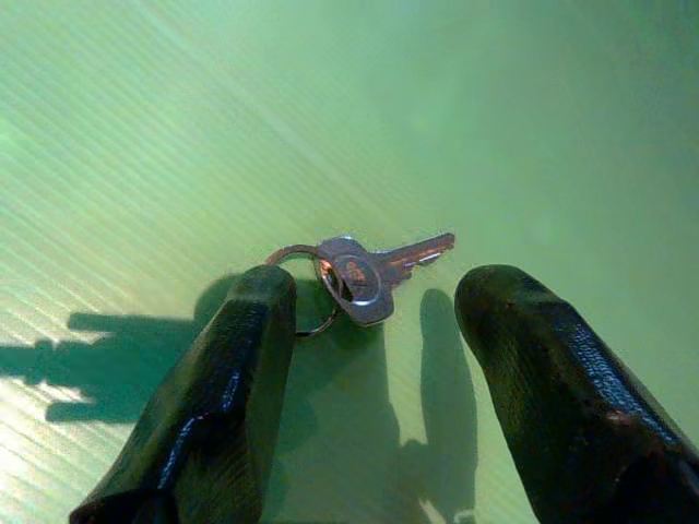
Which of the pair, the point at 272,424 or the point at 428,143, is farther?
the point at 428,143

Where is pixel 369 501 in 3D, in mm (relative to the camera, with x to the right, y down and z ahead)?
(4, 57, 104)

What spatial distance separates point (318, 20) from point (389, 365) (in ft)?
0.362

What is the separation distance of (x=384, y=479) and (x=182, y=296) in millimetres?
65

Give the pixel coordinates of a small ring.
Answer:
[293, 250]

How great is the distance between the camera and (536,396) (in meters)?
0.069

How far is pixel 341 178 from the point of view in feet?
0.421

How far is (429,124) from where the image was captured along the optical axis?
0.150 m

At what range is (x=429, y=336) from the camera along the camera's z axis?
127 mm

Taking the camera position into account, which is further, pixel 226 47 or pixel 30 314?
pixel 226 47

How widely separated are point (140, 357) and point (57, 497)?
0.029 meters

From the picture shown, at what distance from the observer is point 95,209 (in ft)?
0.338

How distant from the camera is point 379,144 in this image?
138 mm

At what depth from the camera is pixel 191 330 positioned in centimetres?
10.4

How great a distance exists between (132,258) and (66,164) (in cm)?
2.7

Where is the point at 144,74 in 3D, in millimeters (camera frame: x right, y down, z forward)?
(-53, -48, 114)

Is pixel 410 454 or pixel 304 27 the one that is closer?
pixel 410 454

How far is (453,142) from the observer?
6.00 inches
